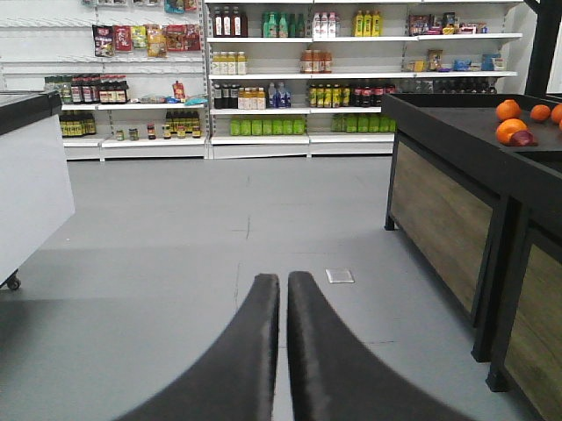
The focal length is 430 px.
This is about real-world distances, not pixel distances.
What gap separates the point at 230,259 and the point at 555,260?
4.778ft

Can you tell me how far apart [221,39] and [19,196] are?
101.61 inches

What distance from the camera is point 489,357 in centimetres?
142.5

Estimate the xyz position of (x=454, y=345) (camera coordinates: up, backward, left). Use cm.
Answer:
(-52.1, -153.2, -61.4)

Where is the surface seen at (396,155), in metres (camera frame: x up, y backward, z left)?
(0.214, -2.263, -0.611)

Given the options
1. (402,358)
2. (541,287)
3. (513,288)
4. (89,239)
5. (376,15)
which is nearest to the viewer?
(541,287)

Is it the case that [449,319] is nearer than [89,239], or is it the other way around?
[449,319]

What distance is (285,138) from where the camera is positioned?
3.959 m

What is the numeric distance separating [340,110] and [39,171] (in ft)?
9.174

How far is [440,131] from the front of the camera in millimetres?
1534

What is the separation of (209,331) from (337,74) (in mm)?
2820

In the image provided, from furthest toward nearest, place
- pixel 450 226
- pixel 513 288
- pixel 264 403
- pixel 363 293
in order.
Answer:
pixel 363 293 > pixel 450 226 > pixel 513 288 > pixel 264 403

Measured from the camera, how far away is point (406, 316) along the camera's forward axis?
1.700 metres

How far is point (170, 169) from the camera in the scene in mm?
3619

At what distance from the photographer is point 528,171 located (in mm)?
1046

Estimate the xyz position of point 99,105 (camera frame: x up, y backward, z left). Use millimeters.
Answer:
(789, -3778, 1548)

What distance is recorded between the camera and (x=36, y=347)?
1556mm

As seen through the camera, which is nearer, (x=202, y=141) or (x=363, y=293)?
(x=363, y=293)

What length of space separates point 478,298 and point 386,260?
0.717m

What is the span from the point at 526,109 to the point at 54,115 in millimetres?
2038

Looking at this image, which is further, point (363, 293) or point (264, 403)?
point (363, 293)

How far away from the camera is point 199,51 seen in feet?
12.902

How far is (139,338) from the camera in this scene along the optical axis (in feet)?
5.236
